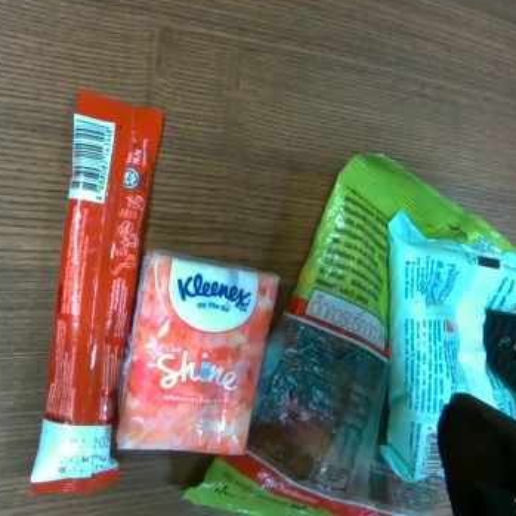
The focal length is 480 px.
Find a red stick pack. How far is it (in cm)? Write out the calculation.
Location: (119, 129)
Opposite edges: (58, 292), (132, 301)
Span in the image = sqrt((132 - 58)^2 + (301 - 292)^2) = 75 px
Physical span ≈ 2.8 cm
Depth = focal length * physical span / span in the image = 480 * 2.8 / 75 = 17.9 cm
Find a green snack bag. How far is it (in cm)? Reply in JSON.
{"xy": [312, 469], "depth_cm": 20.4}
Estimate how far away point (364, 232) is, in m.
0.21
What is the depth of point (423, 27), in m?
0.24
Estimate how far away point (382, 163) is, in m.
0.22
